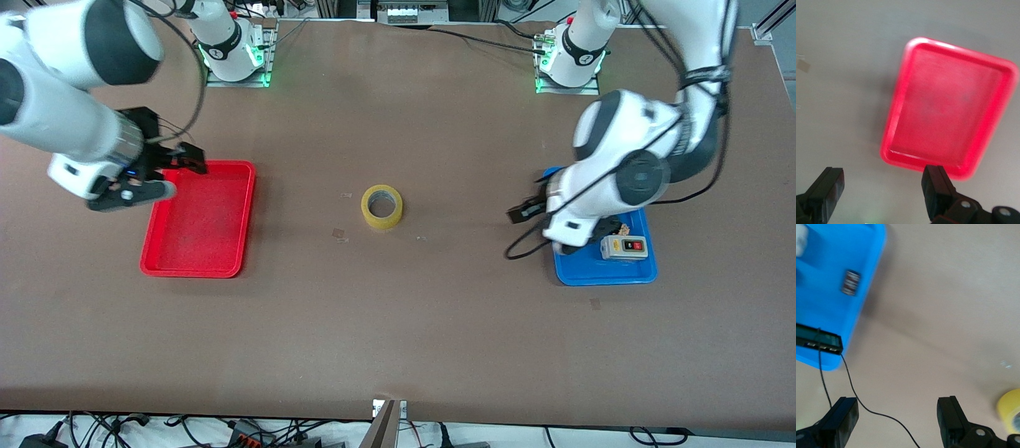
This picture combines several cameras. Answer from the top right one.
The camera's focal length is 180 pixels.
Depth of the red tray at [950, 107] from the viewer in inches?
18 inches.
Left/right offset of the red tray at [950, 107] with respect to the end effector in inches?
Right: 6 inches.
